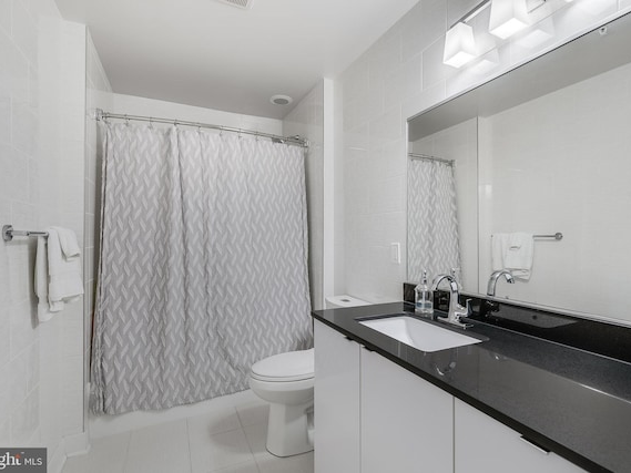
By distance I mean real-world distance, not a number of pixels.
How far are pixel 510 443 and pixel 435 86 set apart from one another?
1.47 metres

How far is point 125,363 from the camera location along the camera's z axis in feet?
6.66

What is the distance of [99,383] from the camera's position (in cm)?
198

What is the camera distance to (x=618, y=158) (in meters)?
0.90

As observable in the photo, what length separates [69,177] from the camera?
1.78 meters

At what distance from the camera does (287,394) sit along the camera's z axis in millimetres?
1722

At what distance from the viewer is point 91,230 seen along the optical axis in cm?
201

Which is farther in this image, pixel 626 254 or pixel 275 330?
pixel 275 330

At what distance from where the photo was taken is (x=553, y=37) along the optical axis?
105cm

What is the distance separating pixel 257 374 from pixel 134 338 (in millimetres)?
884

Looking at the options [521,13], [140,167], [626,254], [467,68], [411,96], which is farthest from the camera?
[140,167]

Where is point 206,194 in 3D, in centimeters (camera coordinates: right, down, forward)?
(-77, -30, 229)

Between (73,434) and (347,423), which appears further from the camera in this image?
(73,434)

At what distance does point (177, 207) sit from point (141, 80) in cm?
105

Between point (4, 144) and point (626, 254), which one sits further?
point (4, 144)

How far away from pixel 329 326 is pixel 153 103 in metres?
2.50

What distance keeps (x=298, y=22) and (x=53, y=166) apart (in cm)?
149

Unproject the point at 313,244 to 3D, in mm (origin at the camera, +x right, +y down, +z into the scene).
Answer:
(-15, 65, 2638)

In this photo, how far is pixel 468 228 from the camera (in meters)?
1.38

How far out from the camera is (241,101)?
2.77 meters

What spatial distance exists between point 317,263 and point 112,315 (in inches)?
55.2

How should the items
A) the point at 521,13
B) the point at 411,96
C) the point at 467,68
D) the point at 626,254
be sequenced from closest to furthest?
1. the point at 626,254
2. the point at 521,13
3. the point at 467,68
4. the point at 411,96

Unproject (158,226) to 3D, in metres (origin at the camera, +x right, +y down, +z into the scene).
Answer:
(-1.04, -0.07, 2.16)
